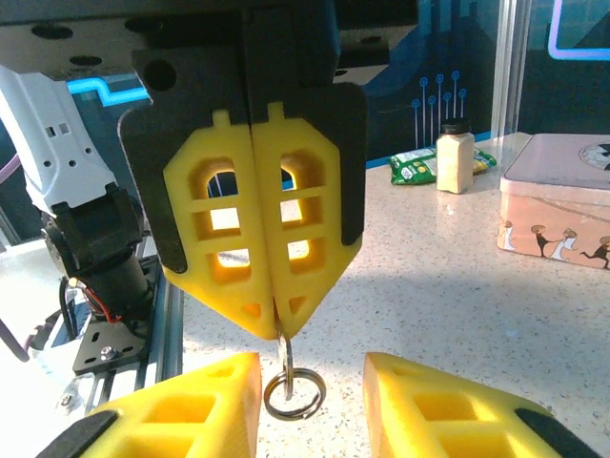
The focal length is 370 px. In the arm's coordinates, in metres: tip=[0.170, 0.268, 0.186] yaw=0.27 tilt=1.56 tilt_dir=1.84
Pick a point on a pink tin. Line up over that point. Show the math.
Pink tin: at (556, 185)
Going straight down, the gripper lands: below the picture
Gap right in the picture: about 0.233 m
Gap up in the picture: about 0.278 m
Picture right, in the arm's axes = (cos(yaw), sin(yaw)) = (cos(0.27), sin(0.27)) = (0.964, 0.267)
Picture up, in the arm's axes = (-sin(yaw), cos(yaw)) = (-0.267, 0.964)
Move = gap right * picture right + gap up * picture up = 0.233 * (0.964, 0.267) + 0.278 * (-0.267, 0.964) = (0.150, 0.330) m
Target = tip + move = (0.170, 0.268) + (0.150, 0.330) = (0.320, 0.598) m
Distance to move = sqrt(0.150^2 + 0.330^2) = 0.362 m
Lined up already (within 0.02 m)? 0.362 >= 0.02, so no
